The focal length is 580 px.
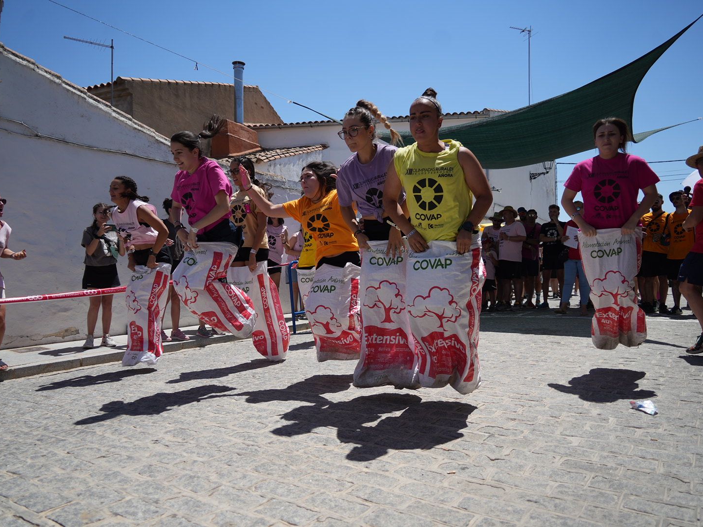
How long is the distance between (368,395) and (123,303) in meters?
6.39

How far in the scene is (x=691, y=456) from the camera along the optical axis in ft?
9.14

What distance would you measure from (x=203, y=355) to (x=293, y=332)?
2.51 m

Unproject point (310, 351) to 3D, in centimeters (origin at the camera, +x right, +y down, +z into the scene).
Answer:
(-49, 105, 697)

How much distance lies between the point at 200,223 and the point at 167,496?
9.51ft

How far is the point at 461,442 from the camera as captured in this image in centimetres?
307

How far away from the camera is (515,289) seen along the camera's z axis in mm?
12465

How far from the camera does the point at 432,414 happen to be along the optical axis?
369 cm

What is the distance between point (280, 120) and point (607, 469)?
25732mm

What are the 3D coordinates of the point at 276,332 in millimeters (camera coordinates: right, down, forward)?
(-772, 707, 6013)

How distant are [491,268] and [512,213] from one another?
49.2 inches

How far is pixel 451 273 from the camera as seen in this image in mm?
3586

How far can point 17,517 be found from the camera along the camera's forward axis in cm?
233

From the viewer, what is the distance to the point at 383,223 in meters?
4.19

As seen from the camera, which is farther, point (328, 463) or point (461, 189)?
point (461, 189)

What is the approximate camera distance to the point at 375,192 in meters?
4.23

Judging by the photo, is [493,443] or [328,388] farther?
[328,388]

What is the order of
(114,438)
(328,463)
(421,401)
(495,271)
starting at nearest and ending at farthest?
(328,463)
(114,438)
(421,401)
(495,271)

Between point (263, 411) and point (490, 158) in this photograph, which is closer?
point (263, 411)

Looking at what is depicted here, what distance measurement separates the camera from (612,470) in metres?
2.61

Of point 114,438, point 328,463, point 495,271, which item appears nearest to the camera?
point 328,463

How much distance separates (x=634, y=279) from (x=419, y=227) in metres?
2.34

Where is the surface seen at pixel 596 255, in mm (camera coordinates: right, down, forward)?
(2121, -66, 5016)
